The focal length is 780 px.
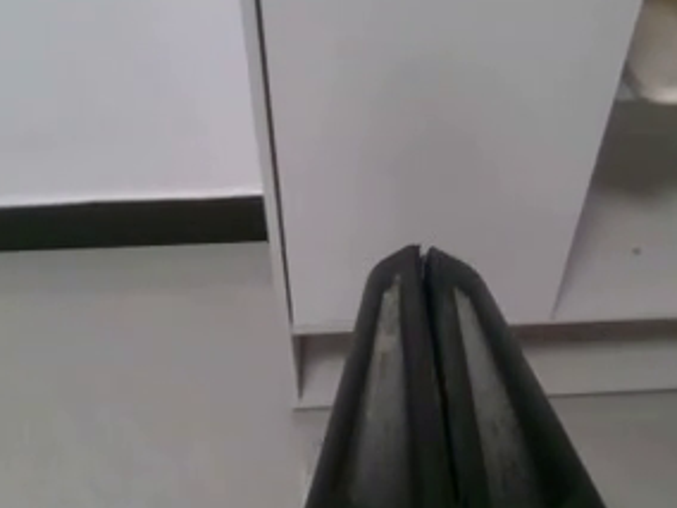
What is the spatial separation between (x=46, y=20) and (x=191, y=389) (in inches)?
18.70

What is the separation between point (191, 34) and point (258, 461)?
0.51 meters

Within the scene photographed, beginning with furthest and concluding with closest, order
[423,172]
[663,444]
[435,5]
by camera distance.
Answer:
[663,444], [423,172], [435,5]

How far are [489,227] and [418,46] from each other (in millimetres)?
212

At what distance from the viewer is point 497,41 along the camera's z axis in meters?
0.61

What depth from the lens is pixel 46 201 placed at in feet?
3.65

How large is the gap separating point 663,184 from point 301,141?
0.57 m

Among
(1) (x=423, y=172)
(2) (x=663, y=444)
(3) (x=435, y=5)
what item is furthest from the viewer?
(2) (x=663, y=444)

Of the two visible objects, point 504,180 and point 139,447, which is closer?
point 504,180

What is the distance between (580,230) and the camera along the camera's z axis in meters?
0.96

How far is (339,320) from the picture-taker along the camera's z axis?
832mm

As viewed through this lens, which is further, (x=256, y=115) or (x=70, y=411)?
(x=70, y=411)

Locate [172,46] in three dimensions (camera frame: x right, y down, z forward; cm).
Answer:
(-19.8, -24.6, 95.5)

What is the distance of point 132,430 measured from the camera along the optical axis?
0.97m

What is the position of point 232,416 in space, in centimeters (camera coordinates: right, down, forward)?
(-13.6, 20.5, 98.3)

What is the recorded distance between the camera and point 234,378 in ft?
3.35

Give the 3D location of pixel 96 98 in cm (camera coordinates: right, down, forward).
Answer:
(-30.3, -19.3, 99.9)

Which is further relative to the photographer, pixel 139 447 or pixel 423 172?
pixel 139 447

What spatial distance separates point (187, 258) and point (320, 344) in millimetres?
272

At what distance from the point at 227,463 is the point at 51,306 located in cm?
36.4

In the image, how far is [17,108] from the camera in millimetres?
1007

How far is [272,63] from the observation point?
2.023 feet

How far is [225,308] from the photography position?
109.9cm
